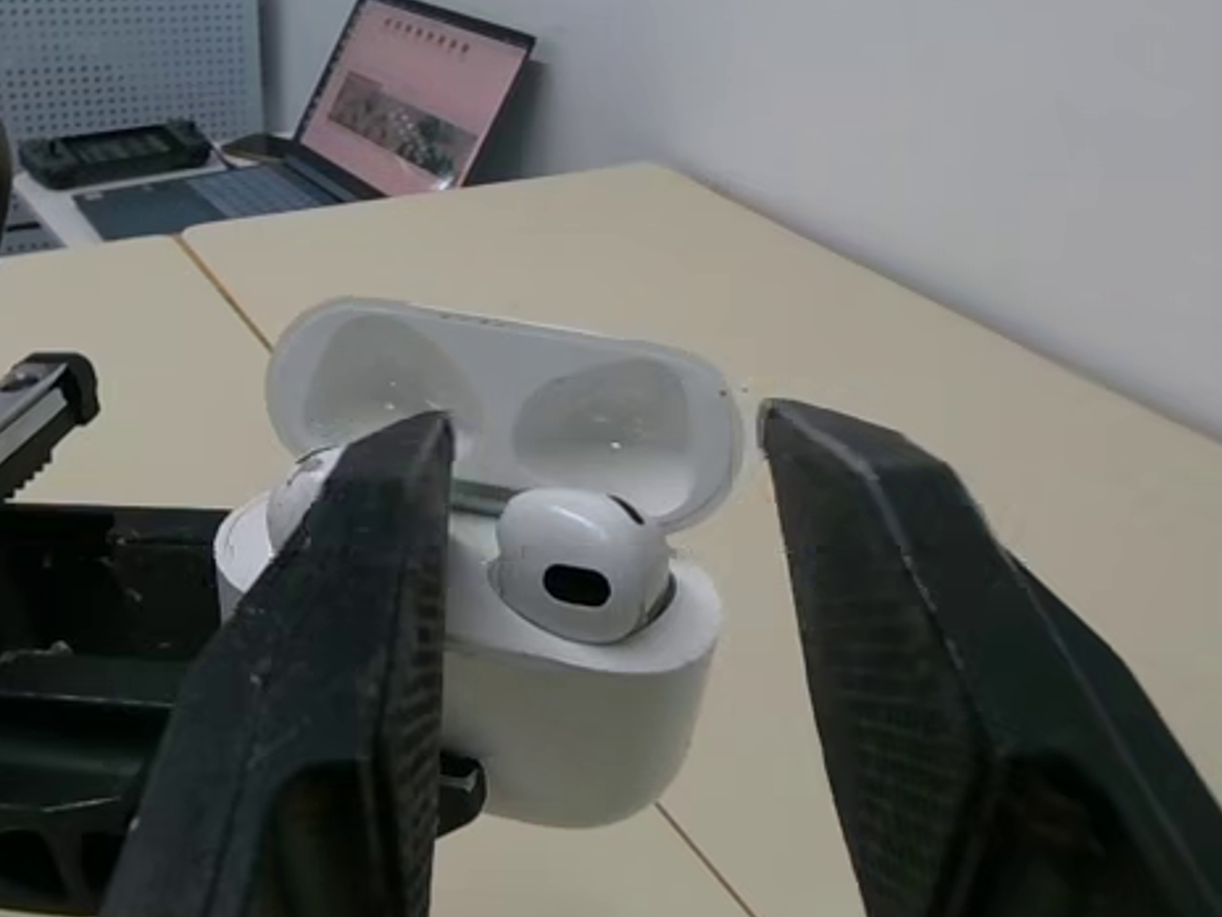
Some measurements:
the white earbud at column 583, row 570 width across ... 1.7cm
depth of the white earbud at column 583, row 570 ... 10.0cm
